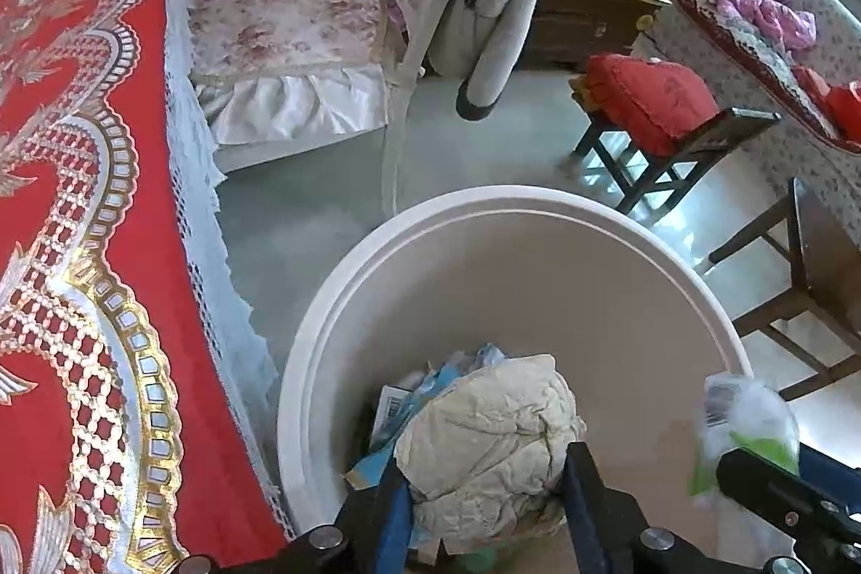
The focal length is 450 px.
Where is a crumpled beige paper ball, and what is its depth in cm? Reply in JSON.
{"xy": [488, 440], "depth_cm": 9.9}
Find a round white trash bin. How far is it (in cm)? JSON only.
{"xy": [467, 215], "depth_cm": 22.5}
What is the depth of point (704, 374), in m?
0.266
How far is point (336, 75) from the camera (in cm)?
54.1
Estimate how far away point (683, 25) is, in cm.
157.4
